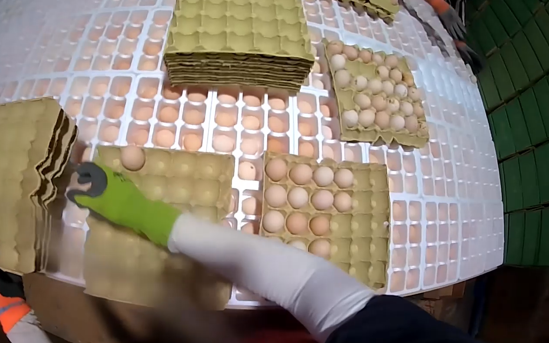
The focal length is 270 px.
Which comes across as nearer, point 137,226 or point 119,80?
point 137,226

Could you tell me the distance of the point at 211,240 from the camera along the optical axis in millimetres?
305

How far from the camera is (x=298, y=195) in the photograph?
506 millimetres

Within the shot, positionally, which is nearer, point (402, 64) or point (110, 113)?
point (110, 113)

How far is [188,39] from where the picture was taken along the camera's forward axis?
16.78 inches

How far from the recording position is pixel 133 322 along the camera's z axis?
101.0 centimetres

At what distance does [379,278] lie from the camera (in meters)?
0.514

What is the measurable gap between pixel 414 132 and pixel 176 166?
0.582m

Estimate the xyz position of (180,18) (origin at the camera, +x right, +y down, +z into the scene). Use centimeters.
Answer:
(-16.9, -30.1, 43.2)

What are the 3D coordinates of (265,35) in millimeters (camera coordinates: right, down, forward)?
(-6, -257, 458)

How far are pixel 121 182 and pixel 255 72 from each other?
1.099ft

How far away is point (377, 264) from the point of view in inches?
20.51

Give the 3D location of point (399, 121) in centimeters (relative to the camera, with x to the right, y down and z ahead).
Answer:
(32.2, -12.1, 61.3)

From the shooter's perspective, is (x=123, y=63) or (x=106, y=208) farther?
(x=123, y=63)

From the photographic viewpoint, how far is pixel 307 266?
29.8 cm

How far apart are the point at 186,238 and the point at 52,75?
58.5 centimetres

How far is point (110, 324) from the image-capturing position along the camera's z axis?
3.236 ft

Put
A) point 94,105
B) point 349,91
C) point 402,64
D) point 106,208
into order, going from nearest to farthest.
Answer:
point 106,208 < point 94,105 < point 349,91 < point 402,64

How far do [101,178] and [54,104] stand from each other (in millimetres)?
185

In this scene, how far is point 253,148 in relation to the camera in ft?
1.941

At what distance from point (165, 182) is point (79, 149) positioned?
0.756 ft

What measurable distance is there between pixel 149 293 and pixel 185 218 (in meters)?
0.217

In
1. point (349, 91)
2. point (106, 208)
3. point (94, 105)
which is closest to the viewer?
point (106, 208)
